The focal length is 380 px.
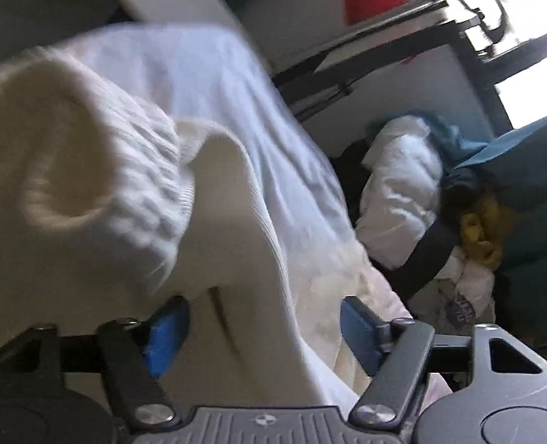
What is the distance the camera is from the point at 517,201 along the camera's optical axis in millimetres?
1287

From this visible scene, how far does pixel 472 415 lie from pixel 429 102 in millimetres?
1424

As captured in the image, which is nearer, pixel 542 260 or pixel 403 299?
pixel 403 299

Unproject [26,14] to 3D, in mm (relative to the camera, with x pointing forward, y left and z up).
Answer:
(920, 807, 676)

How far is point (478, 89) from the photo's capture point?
51.76 inches

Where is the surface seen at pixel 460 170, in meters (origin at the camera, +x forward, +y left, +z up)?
(1.149, -0.616, 0.167)

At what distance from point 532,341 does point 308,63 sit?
5.427 feet

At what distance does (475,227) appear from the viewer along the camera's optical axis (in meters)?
1.095

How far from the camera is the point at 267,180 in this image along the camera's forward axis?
14.16 inches

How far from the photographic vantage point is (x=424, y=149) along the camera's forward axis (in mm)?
1113

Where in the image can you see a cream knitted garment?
[70, 185]

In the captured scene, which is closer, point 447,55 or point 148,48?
point 148,48

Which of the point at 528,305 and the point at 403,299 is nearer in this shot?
the point at 403,299

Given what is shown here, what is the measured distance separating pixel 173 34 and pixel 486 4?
0.931m

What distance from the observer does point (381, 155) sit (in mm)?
1033

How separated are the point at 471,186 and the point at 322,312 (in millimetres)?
967

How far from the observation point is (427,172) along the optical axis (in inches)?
43.20

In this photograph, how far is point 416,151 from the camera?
1076mm
